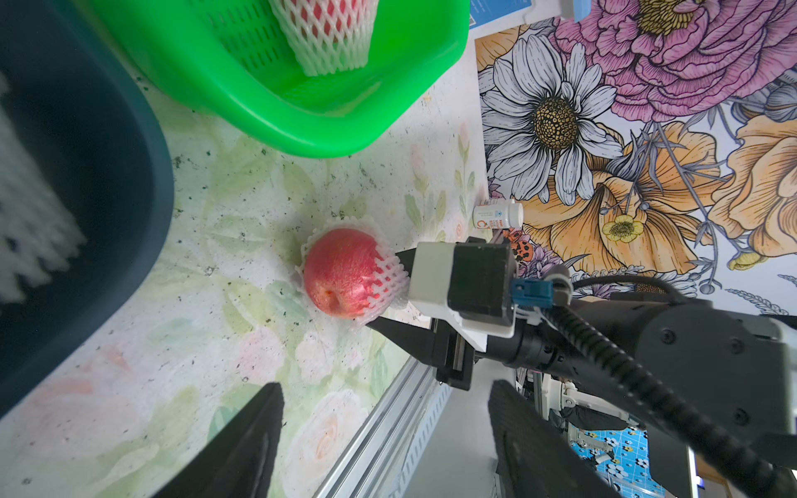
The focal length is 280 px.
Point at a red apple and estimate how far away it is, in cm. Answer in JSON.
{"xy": [341, 267], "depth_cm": 17.8}
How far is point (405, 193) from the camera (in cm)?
34.0
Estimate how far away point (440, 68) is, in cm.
18.7
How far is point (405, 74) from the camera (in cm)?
16.1
